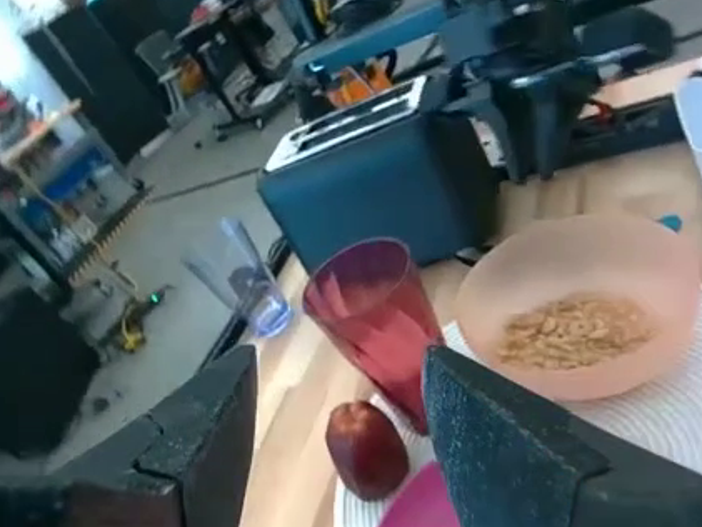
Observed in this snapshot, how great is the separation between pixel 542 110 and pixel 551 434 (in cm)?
39.4

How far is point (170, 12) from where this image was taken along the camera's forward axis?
15.209ft

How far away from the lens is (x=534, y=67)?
42.3cm

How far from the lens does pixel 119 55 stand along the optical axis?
4.98 metres

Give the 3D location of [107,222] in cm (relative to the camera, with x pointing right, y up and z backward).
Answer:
(-201.9, 34.0, -428.9)

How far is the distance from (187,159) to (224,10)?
132.1cm

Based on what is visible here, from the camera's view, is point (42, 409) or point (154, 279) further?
point (154, 279)

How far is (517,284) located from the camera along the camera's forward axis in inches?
20.24

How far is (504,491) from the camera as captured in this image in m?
0.08

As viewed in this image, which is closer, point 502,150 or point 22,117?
point 502,150

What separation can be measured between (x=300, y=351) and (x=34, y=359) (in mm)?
2219

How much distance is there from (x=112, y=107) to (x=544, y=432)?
5.54 metres

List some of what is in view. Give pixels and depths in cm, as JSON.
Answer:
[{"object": "tumbler", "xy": [379, 317], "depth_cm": 37.7}]

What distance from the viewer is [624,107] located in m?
0.68

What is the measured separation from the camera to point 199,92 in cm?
478.4

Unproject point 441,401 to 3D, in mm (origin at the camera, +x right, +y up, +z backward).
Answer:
(15, -24, -97)

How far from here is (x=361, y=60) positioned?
1121 millimetres

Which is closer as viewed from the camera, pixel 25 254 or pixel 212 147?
pixel 25 254
